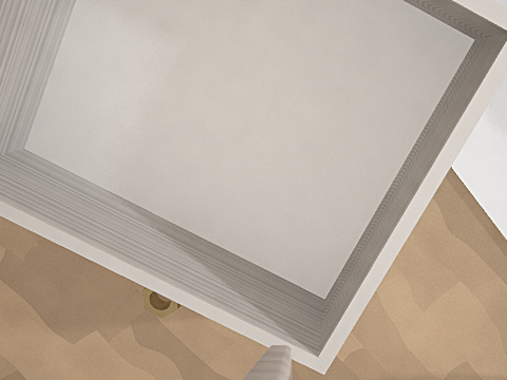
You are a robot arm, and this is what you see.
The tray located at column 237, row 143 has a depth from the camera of eight inches.
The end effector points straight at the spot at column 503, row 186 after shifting two inches right and zero inches up.
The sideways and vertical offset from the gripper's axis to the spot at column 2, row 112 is six inches left and two inches up.
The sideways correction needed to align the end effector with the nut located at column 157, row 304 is four inches left.
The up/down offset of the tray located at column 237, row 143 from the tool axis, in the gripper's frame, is one inch up.
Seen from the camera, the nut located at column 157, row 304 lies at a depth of nine inches.
